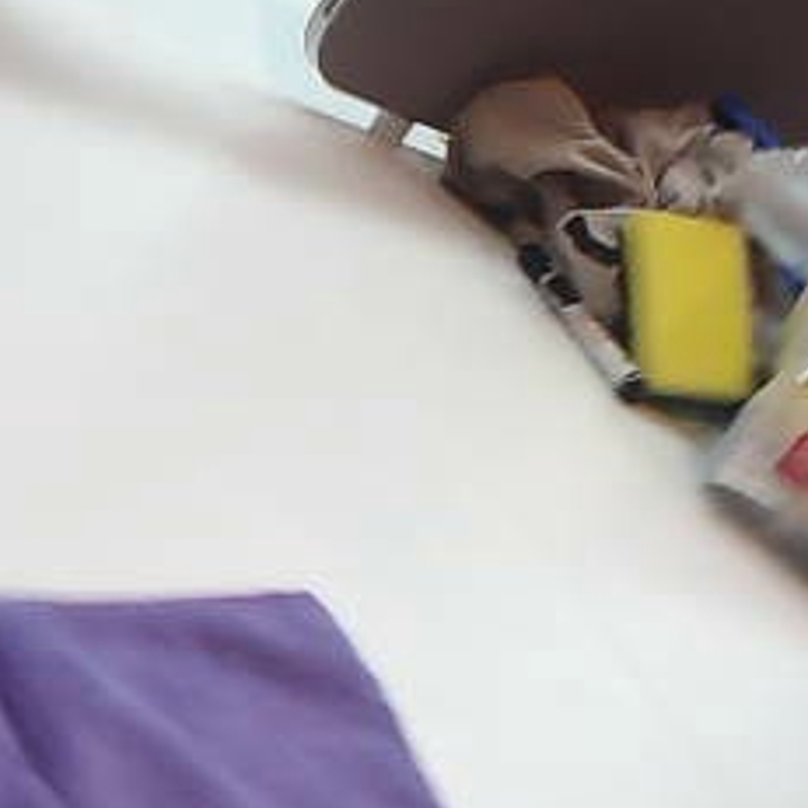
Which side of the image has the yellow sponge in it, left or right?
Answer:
Right
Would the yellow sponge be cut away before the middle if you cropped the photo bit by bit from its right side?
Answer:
Yes
